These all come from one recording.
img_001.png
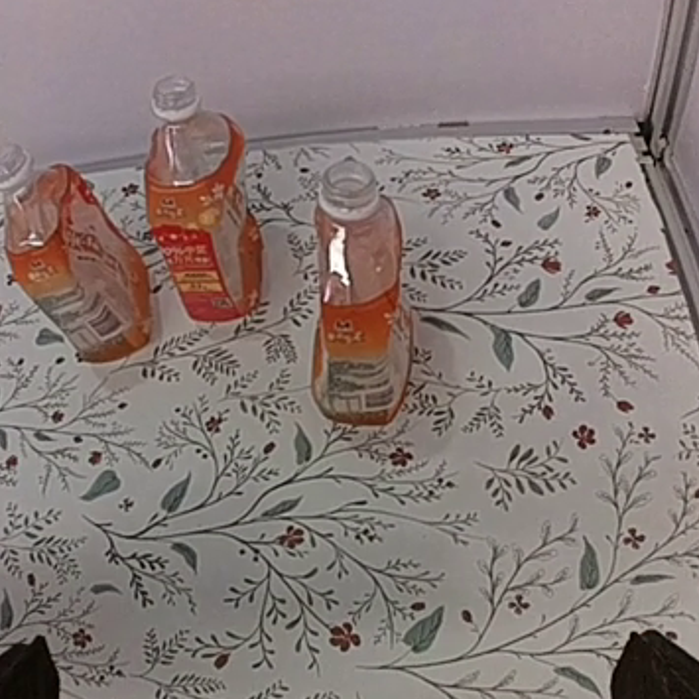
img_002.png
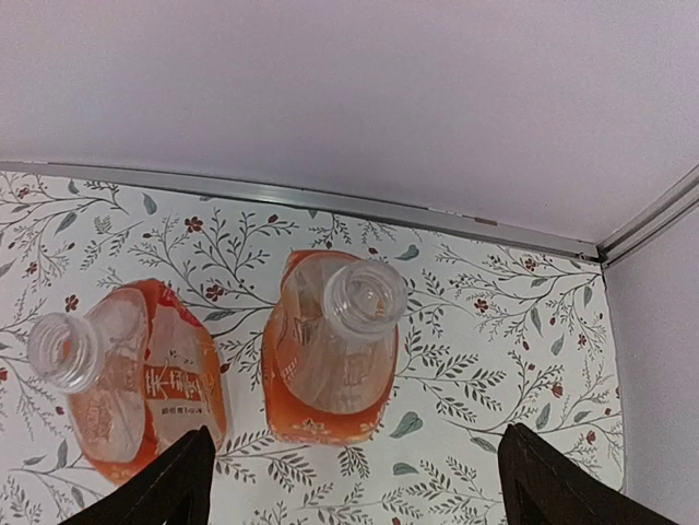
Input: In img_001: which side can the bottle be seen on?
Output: left
